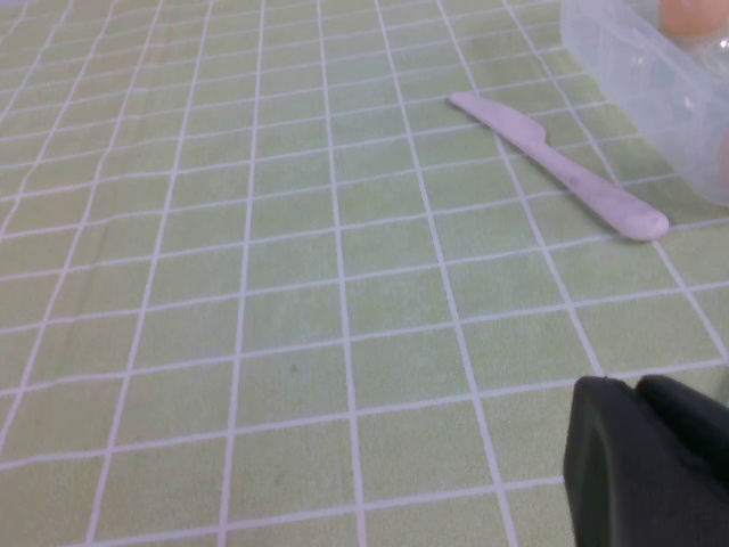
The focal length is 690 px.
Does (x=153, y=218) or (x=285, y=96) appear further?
(x=285, y=96)

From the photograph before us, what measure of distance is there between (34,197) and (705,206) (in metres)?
0.389

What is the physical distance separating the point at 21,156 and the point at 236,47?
0.189 meters

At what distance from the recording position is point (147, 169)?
17.66 inches

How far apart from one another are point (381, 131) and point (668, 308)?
8.47 inches

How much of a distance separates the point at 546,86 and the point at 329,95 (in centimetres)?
14.6

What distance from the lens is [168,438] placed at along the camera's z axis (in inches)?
11.18

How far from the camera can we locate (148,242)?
38.9cm

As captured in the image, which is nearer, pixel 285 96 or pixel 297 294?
pixel 297 294

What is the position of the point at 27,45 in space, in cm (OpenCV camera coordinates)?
(-31.5, -21.9, 64.8)

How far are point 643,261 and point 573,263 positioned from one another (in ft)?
0.098

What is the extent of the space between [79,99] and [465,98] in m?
0.302

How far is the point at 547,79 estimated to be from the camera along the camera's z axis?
0.456 m

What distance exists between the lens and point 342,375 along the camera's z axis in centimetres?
29.5

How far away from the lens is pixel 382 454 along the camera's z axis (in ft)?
0.861

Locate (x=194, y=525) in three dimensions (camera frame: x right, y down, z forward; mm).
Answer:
(-62, 89, 252)

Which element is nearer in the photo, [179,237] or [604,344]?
[604,344]

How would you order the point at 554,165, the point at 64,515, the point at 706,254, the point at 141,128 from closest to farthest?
the point at 64,515
the point at 706,254
the point at 554,165
the point at 141,128

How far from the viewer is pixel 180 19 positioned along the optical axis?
2.089 ft

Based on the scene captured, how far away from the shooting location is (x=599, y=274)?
314 mm

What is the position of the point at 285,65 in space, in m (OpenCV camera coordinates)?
(-0.063, -0.165, 0.533)

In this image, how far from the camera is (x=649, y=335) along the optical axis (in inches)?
11.12

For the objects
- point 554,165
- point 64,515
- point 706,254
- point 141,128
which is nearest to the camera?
point 64,515
